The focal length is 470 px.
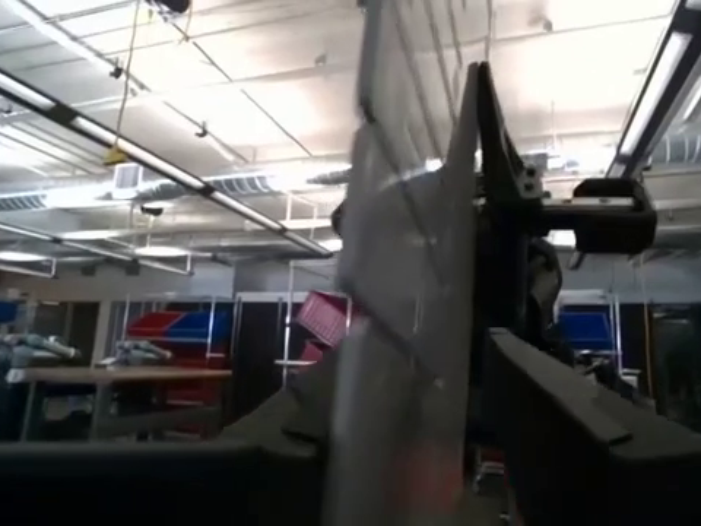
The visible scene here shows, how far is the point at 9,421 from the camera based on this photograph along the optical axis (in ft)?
9.705

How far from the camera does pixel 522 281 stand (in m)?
0.271

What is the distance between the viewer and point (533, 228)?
26.1 cm

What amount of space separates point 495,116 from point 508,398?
0.198 metres

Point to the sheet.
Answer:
(402,294)

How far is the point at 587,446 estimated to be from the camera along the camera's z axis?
61 millimetres

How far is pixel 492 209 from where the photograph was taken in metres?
0.259

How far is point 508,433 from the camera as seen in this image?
0.089 metres

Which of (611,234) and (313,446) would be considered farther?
(611,234)

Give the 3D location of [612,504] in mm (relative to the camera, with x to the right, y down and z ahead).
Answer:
(33, 30, 56)

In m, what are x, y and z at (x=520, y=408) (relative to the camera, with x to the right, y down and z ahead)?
(0.031, 0.027, 0.084)

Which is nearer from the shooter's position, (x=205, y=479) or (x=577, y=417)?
(x=205, y=479)

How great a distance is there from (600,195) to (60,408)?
11.664 ft

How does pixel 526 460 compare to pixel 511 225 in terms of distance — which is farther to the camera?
pixel 511 225

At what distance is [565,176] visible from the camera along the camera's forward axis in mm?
3601

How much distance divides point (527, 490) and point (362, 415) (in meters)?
0.034

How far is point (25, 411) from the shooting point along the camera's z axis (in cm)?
295.4
